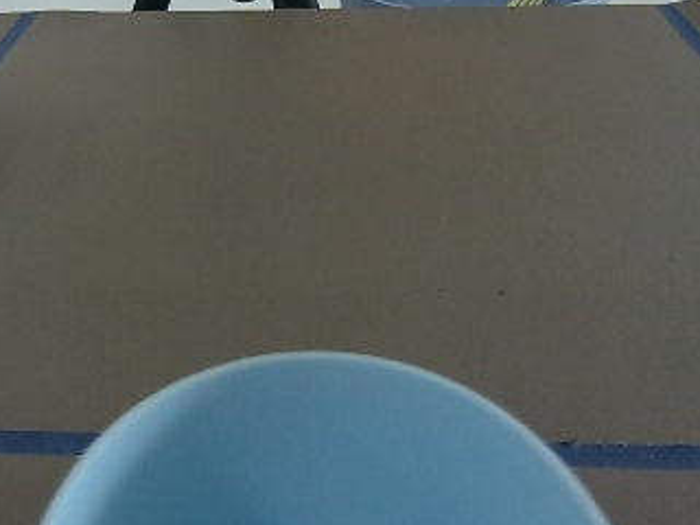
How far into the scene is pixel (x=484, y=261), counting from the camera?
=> 38.8 centimetres
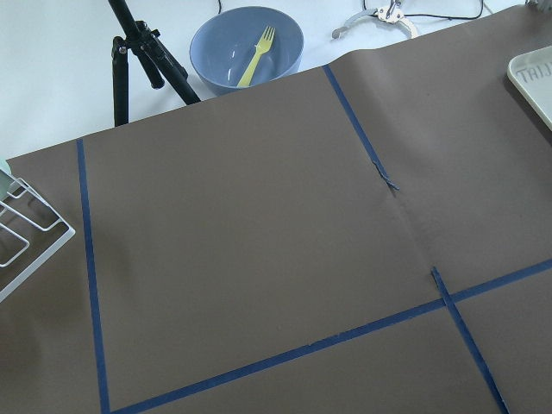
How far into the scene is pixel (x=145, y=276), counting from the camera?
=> 50.0 centimetres
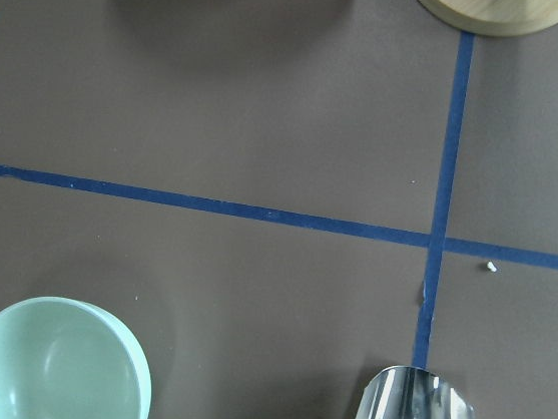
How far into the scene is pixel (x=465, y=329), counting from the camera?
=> 32.2 centimetres
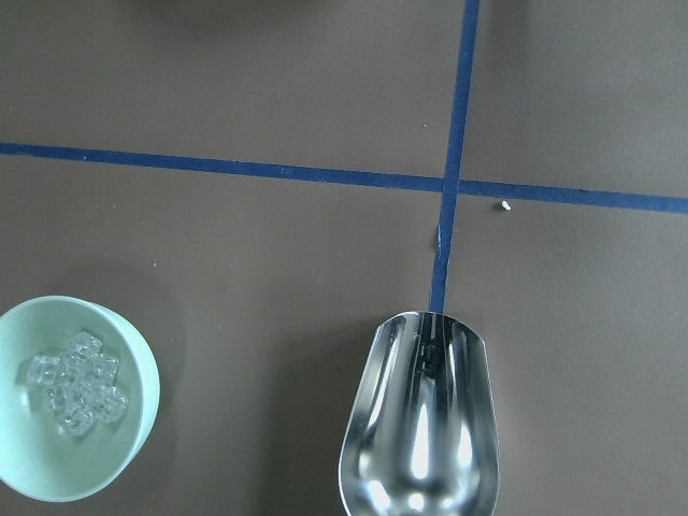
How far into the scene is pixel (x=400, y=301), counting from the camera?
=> 34.7 centimetres
